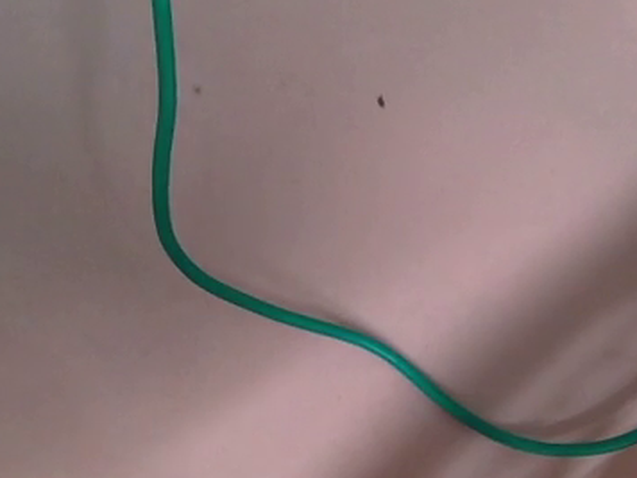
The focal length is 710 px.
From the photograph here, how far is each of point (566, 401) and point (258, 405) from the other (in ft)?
0.225

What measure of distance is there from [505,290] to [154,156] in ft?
0.265

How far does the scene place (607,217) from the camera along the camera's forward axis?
0.509ft

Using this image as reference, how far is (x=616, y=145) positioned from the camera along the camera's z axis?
156 mm

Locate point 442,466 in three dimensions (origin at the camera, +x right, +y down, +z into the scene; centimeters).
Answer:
(2.8, 5.0, 15.1)

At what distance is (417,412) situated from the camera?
15.1 centimetres

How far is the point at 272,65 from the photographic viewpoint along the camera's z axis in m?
0.154

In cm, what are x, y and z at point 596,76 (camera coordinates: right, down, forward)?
(6.2, -3.6, 15.6)

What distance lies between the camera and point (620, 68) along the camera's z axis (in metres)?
0.157

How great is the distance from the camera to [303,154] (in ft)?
0.504

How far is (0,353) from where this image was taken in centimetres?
14.9

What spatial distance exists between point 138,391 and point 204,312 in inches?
0.86

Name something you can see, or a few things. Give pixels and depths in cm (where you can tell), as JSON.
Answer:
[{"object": "green cable", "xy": [331, 326]}, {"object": "pink basket", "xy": [510, 88], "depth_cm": 15.6}]

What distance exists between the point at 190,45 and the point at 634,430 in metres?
0.129

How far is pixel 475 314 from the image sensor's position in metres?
0.153
